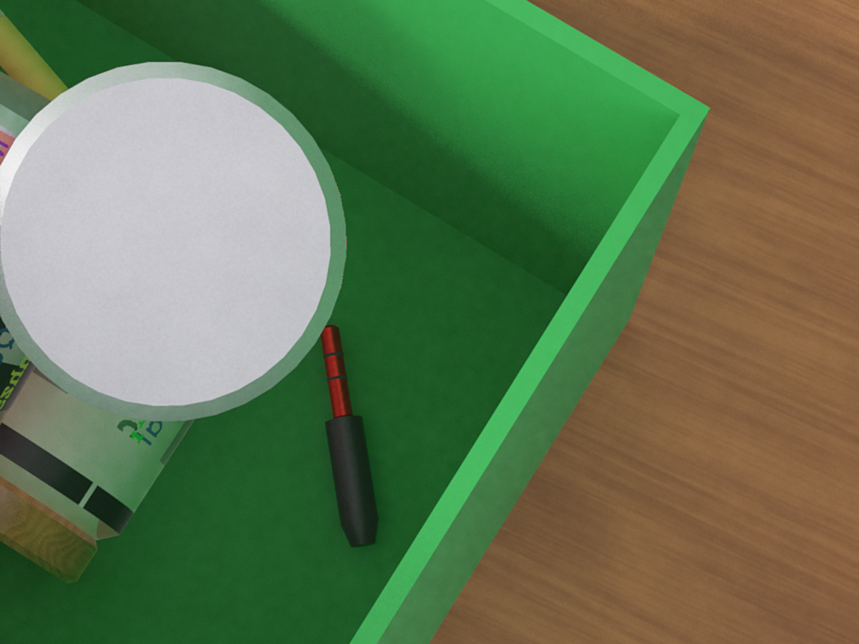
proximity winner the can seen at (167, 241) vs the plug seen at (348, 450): The can.
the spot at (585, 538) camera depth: 714 millimeters.
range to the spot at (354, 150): 716 millimeters.
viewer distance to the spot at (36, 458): 642 millimeters.
